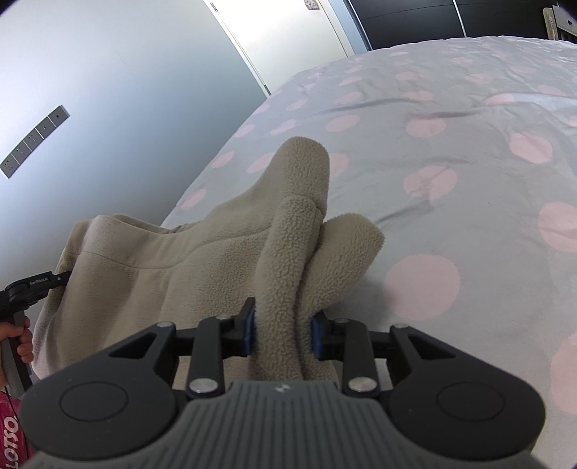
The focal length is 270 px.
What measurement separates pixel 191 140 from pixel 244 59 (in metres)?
0.980

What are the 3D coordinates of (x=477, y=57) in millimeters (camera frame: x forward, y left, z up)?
(463, -525, 507)

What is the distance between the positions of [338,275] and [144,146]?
151.4 cm

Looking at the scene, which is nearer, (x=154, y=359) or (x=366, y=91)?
(x=154, y=359)

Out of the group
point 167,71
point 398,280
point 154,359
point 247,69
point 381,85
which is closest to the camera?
point 154,359

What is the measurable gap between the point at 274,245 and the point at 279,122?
2.087ft

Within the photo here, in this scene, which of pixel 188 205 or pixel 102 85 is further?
pixel 102 85

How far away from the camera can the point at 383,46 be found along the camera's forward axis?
1468 mm

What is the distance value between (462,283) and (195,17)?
2.263 meters

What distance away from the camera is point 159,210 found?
1.381 metres

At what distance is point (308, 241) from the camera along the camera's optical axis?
0.121 metres

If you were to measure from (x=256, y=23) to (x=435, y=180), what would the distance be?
2106 millimetres

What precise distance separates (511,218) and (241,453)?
0.303 m

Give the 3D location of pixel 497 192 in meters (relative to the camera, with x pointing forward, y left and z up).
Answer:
(0.234, -0.241, 0.057)

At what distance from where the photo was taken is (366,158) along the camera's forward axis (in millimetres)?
386

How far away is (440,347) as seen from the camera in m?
0.070

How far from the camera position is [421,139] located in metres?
0.354

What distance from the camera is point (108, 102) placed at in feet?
3.485

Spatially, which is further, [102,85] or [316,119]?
[102,85]

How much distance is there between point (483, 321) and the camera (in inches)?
6.72

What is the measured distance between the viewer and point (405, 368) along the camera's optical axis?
0.065m

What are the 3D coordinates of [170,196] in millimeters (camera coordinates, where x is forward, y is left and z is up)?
(1435, 654, 267)

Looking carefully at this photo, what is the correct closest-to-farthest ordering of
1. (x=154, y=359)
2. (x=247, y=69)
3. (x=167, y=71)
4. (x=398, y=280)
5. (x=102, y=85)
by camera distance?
1. (x=154, y=359)
2. (x=398, y=280)
3. (x=102, y=85)
4. (x=167, y=71)
5. (x=247, y=69)
